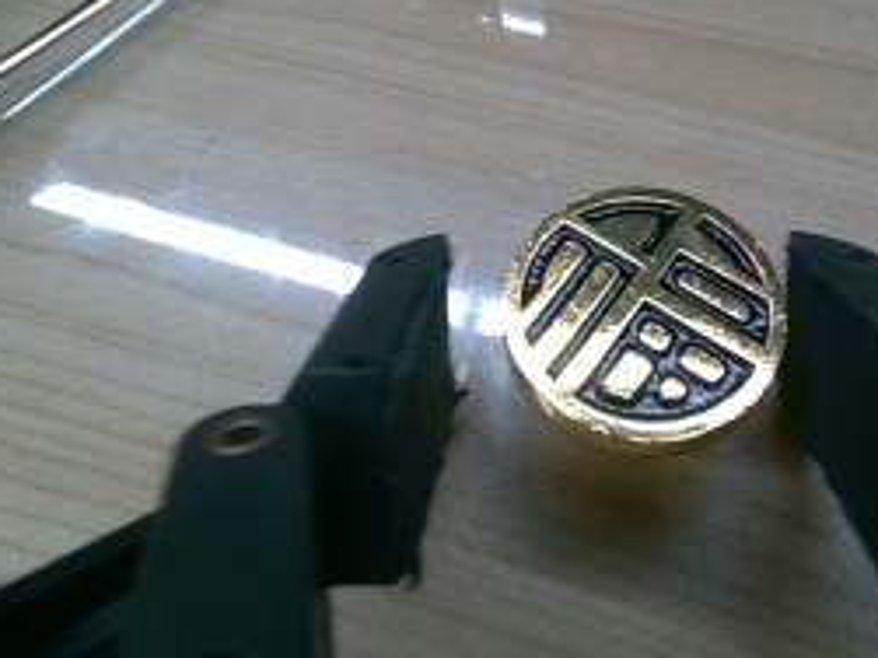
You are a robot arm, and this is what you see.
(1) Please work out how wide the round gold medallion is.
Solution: 0.030 m
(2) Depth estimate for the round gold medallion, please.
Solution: 0.084 m
